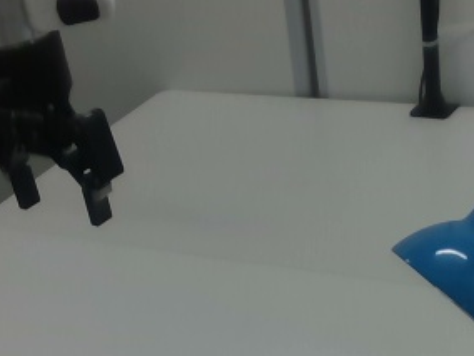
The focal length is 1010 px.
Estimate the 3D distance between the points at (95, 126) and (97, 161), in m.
0.029
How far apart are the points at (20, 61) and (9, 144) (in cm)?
10.0
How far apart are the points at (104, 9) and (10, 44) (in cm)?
8.0
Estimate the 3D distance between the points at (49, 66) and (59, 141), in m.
0.065
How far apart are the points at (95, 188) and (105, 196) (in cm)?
1.6
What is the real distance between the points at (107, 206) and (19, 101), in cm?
11.8
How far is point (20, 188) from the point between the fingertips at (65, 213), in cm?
5.0
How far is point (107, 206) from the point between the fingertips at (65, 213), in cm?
5.6
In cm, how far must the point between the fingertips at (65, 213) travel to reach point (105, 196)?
6.1
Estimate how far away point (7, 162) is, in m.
0.913
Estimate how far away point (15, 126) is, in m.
0.869
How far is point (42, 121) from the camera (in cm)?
85.6
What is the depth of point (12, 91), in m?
0.822
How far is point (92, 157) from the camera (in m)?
0.844
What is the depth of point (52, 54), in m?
0.827
